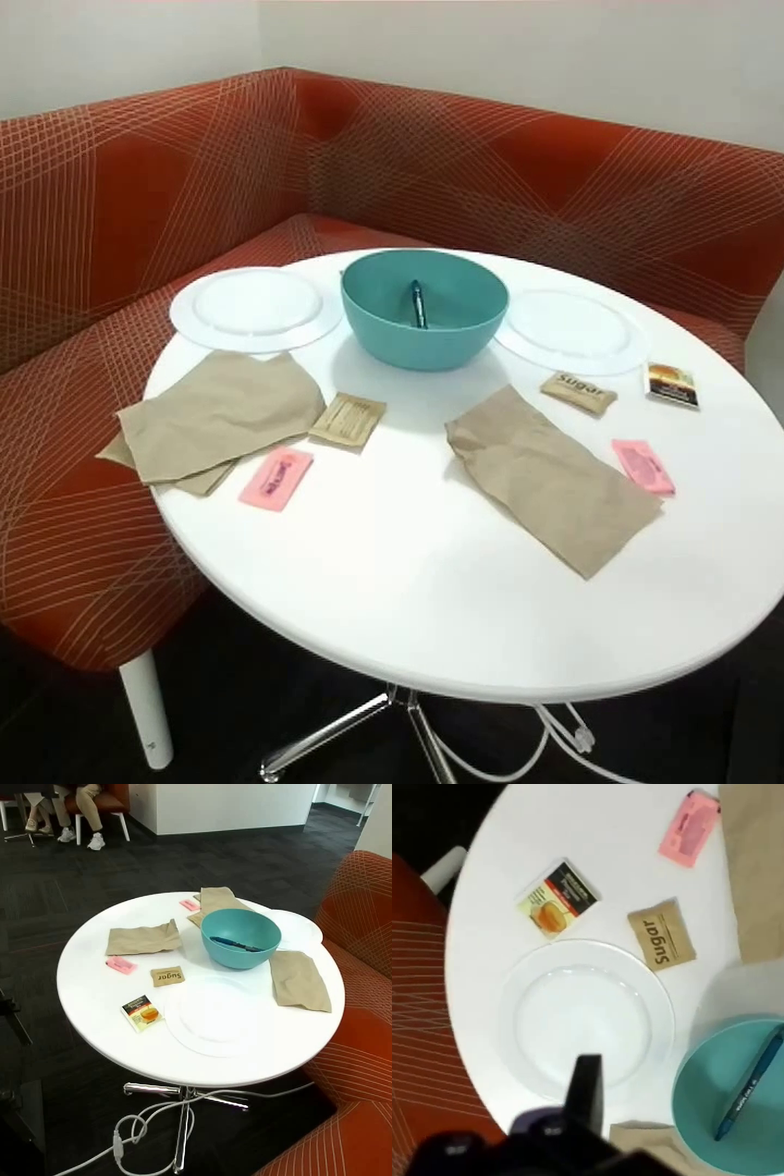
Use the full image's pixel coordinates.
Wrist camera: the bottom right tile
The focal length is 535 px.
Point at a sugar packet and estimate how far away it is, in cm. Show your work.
Pixel: (661, 936)
Opposite edges: (651, 907), (672, 966)
Span in pixels = √((672 - 651)² + (966 - 907)²) = 63 px
True span ≈ 6.1 cm
Distance = focal length × true span / span in pixels = 535 × 6.1 / 63 = 51.8 cm
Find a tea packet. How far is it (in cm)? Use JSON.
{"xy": [557, 899], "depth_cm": 50.1}
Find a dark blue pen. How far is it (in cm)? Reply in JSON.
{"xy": [750, 1081], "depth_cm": 53.6}
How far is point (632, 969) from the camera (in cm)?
52.5
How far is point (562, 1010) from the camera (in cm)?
54.1
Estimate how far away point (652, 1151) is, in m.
0.596
